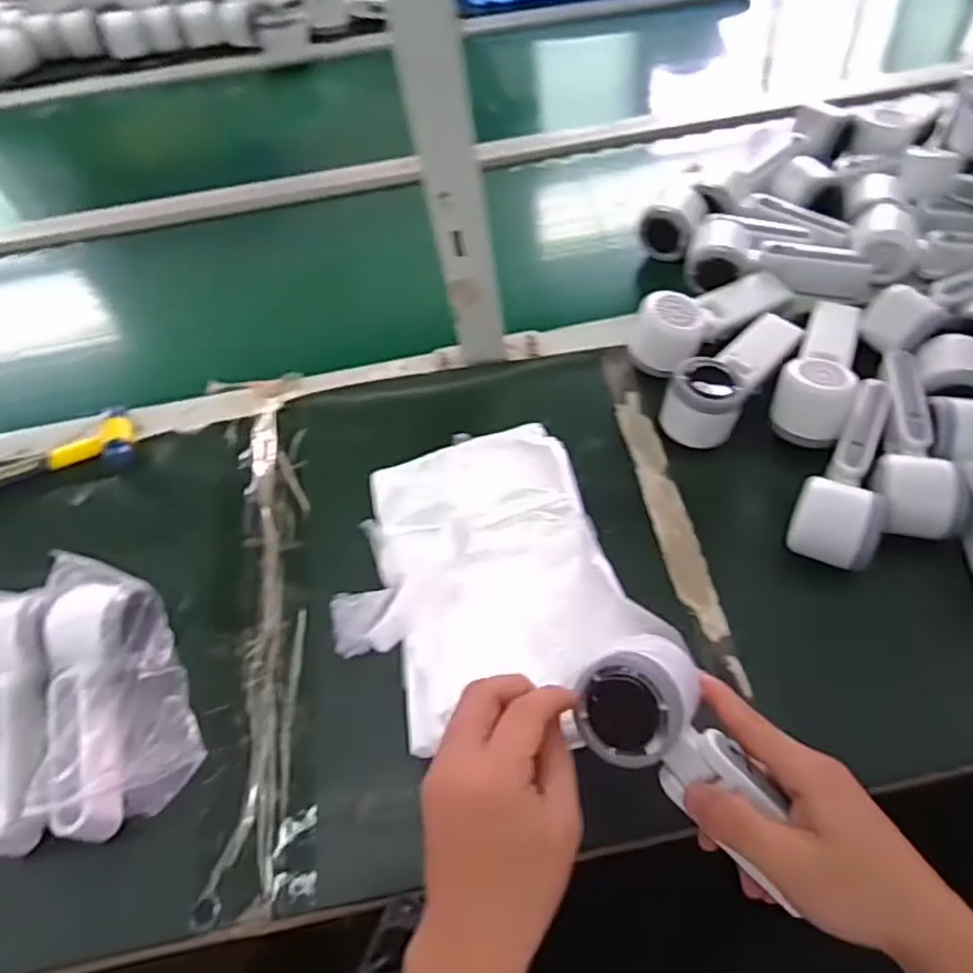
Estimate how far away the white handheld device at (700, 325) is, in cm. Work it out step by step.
Opposite edges: (631, 361), (773, 276)
True size ≈ 14.7 cm
Apparent size = √((773 - 631)² + (361 - 276)²) = 165 px
Focal length ≈ 730 px
Depth = focal length · true size / apparent size = 730 · 14.7 / 165 = 65.0 cm
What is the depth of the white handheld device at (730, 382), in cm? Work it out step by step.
Opposite edges: (772, 313), (674, 444)
True size ≈ 13.7 cm
Apparent size = √((772 - 674)² + (444 - 313)²) = 164 px
Depth = focal length · true size / apparent size = 730 · 13.7 / 164 = 61.0 cm
